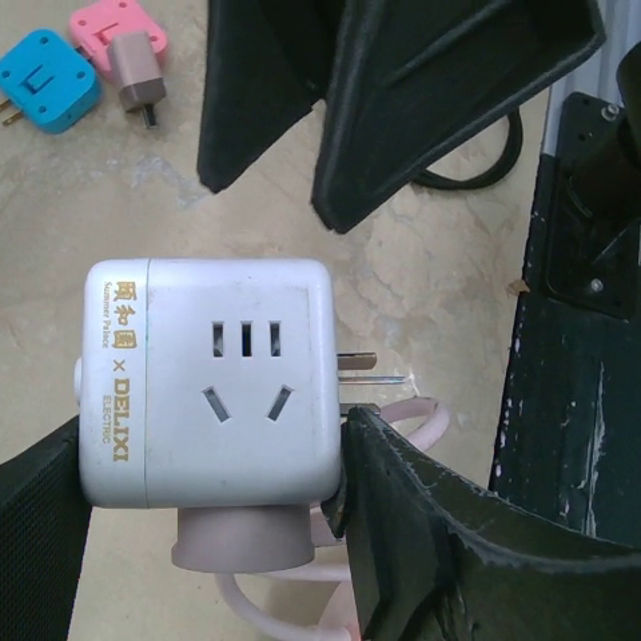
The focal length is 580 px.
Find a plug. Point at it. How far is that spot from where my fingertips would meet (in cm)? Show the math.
Where the fingertips would meet: pixel (228, 420), depth ≈ 14.8 cm
Plug: pixel (44, 76), depth ≈ 39.5 cm
Forward = object depth - fingertip depth = 39.5 - 14.8 = 24.7 cm
Right of the fingertips ≈ -14.1 cm
Down from the fingertips ≈ -19.7 cm
Total distance = sqrt(forward^2 + right^2 + down^2) = sqrt(24.7^2 + (-14.1)^2 + (-19.7)^2) = 34.6 cm
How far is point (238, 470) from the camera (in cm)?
11.9
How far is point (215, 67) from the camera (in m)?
0.205
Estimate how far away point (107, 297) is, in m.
0.124
